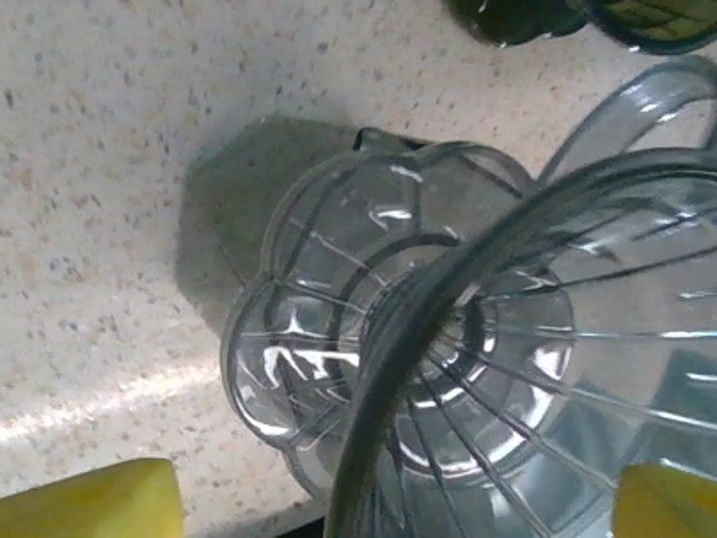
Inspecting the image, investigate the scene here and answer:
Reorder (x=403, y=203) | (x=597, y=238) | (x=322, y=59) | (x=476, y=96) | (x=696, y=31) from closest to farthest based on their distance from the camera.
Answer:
(x=597, y=238)
(x=403, y=203)
(x=696, y=31)
(x=322, y=59)
(x=476, y=96)

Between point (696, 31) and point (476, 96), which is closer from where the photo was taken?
point (696, 31)

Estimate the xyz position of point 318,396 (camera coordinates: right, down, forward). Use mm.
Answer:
(-9, 30, 165)

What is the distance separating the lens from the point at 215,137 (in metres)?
0.240

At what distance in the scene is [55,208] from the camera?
225 millimetres

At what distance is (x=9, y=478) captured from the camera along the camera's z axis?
9.41 inches

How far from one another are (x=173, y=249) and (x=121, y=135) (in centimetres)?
4.2

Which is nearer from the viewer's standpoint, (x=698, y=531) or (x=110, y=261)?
(x=698, y=531)

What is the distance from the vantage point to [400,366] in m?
0.087

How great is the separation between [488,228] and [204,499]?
0.715 ft

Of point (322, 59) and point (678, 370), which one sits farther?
point (322, 59)

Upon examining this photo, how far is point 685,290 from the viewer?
0.440 ft

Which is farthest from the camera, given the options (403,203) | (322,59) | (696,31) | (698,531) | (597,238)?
(322,59)

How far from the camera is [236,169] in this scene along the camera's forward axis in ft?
0.806

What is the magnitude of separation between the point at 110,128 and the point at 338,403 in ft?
0.405

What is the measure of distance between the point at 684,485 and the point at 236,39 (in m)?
0.203

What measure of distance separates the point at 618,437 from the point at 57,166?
0.600 ft

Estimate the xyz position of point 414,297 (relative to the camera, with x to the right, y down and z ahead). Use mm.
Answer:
(7, 4, 91)

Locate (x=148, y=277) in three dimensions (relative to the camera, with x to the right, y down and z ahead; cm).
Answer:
(-7.3, 0.3, 24.2)

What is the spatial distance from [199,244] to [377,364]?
16.9cm

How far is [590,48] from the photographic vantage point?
0.973 ft

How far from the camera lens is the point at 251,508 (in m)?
0.280

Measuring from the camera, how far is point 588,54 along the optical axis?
29.7 centimetres
